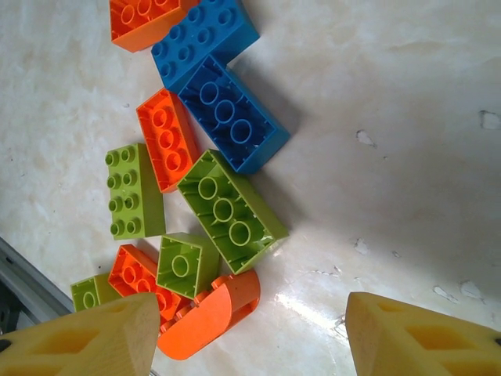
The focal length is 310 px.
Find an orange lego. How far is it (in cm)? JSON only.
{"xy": [167, 131], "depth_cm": 20.0}
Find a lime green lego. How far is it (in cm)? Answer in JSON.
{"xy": [243, 227], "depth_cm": 16.8}
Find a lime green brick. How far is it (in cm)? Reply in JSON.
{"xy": [91, 293], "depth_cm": 22.2}
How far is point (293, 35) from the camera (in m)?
0.173
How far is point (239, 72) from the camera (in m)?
0.189
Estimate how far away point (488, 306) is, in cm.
12.9
